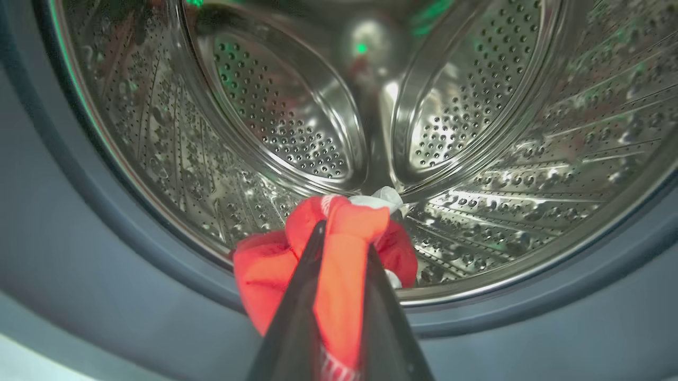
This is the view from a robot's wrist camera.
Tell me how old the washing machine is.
The photo doesn't show how old the washing machine is.
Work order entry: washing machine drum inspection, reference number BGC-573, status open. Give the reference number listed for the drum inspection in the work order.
The reference number for the drum inspection is BGC-573.
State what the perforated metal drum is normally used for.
It is normally used to hold and tumble laundry while it is washed and spun.
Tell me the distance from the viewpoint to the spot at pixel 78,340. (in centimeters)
about 10.9 centimetres
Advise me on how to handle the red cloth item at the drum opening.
Grip it firmly and avoid snagging it on the rim.
